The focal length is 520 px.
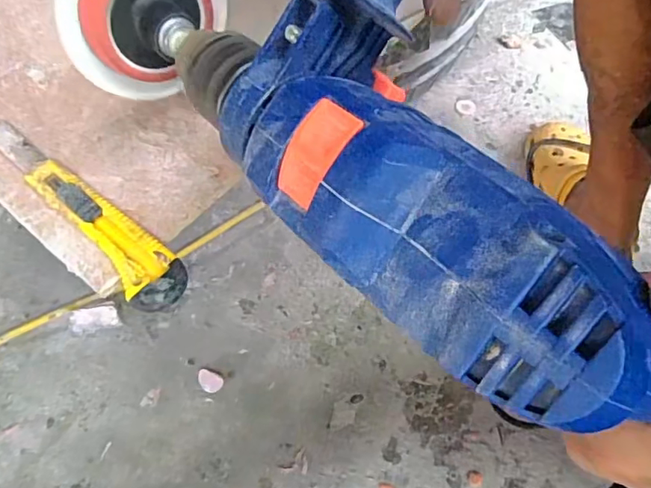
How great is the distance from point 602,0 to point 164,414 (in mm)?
576

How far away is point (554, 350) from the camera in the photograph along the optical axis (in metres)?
0.13

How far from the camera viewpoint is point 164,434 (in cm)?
56.9

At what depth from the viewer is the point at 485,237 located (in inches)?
5.93

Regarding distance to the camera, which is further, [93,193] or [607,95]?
[607,95]

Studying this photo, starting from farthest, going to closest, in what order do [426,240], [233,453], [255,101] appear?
[233,453], [255,101], [426,240]

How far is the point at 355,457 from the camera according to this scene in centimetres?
56.0

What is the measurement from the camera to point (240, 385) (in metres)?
0.59

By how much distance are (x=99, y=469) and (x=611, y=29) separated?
641 millimetres

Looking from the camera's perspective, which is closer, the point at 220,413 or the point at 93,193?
the point at 93,193

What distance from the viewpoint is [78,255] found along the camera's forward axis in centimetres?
35.1

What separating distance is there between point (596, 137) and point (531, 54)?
378mm

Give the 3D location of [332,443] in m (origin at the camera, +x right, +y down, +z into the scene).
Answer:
(0.008, 0.216, 0.565)

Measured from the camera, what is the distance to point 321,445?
565 mm

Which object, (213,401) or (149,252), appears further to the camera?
(213,401)

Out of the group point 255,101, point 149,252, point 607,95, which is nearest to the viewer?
point 255,101

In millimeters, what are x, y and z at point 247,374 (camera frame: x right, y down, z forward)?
(-88, 148, 593)

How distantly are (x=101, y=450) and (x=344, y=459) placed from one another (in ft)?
0.85

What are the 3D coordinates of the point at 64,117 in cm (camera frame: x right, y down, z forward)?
(-19.7, -9.5, 40.0)

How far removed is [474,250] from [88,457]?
0.55m

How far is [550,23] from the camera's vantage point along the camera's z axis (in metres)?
0.85

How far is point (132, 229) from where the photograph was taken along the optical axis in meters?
0.35

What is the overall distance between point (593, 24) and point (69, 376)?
628mm
